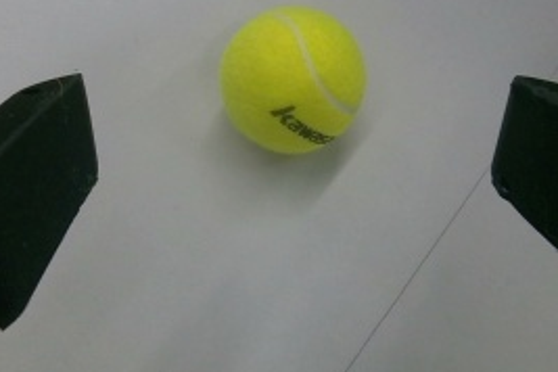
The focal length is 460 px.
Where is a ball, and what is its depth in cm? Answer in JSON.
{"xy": [293, 80], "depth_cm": 17.9}
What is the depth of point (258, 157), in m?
0.225
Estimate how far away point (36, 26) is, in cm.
25.1
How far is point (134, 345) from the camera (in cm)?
18.0
